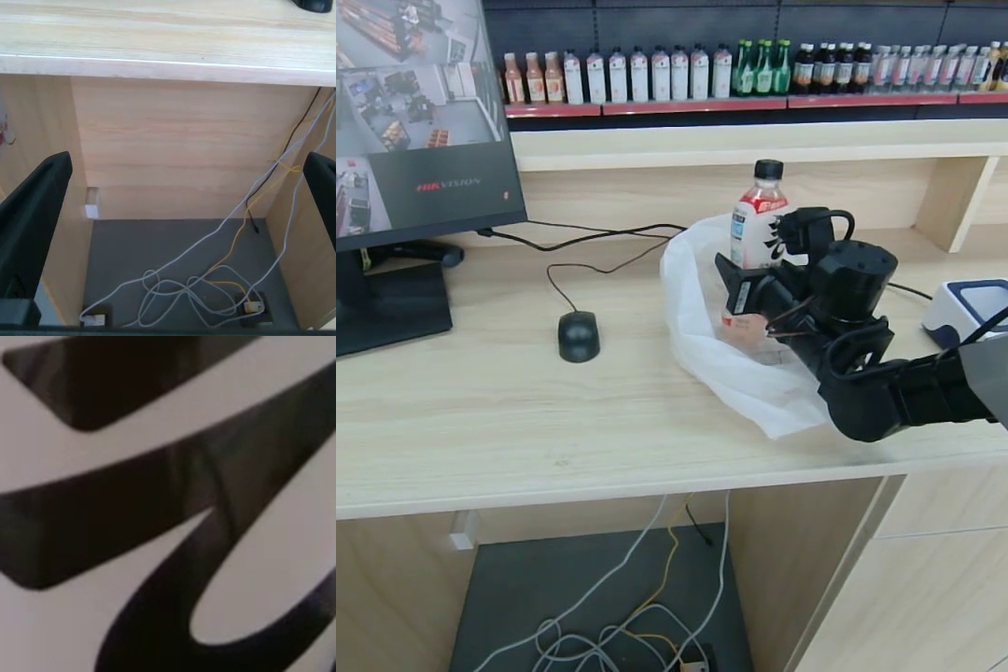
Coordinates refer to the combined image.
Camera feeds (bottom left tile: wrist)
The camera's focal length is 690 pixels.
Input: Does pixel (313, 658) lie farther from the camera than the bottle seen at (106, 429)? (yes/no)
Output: Yes
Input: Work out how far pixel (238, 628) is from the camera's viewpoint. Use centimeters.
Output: The depth of pixel (238, 628) is 6.4 centimeters.
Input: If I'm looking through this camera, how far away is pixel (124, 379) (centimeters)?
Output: From the lens, pixel (124, 379) is about 4.9 centimeters away.
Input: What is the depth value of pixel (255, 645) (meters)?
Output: In camera coordinates, pixel (255, 645) has a depth of 0.066 meters.
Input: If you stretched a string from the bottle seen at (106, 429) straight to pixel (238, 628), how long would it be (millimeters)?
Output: A string stretched from the bottle seen at (106, 429) to pixel (238, 628) would measure 24 millimeters.
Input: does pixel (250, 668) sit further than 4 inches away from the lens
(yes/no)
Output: No
